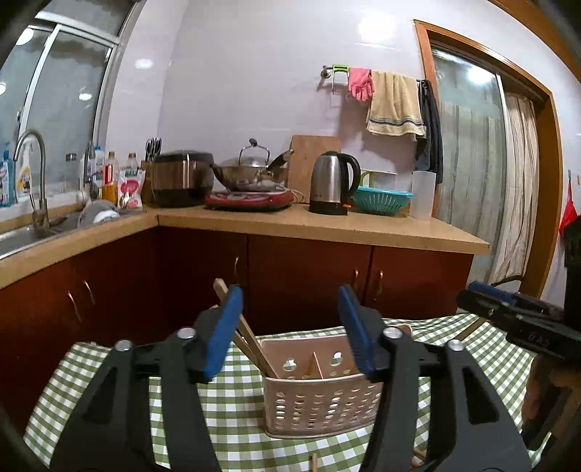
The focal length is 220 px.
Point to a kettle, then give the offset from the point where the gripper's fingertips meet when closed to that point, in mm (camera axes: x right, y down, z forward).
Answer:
(332, 183), offset (150, -216, 646)

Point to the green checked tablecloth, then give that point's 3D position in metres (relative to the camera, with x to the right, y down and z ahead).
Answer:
(232, 418), at (-0.082, 0.259, 0.230)

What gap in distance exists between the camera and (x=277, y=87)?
1045 mm

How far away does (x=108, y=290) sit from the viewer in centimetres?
47.7

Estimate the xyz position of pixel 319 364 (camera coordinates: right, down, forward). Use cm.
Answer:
(3.5, 15.8, 23.8)

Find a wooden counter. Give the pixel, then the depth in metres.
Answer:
(327, 225), 0.619 metres

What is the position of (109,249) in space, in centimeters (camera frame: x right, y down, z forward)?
(-52.3, 4.2, 48.7)

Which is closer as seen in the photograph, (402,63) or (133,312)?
(133,312)

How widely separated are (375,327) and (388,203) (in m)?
0.846

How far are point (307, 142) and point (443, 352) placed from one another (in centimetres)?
112.8

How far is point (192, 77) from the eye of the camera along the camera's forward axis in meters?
1.099

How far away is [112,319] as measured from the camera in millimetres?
477

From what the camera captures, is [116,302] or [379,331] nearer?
[379,331]

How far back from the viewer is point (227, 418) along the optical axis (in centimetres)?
22.8

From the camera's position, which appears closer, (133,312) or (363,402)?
(363,402)

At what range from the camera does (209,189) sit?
926 mm

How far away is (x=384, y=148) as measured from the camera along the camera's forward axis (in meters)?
1.026

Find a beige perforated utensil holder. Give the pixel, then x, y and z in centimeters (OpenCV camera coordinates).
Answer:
(321, 396), at (3.1, 16.1, 17.9)

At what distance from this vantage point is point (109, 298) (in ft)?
1.563

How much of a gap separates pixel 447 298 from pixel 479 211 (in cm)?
112.5

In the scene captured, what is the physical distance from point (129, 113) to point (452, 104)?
7.006 feet

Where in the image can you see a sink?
(22,236)
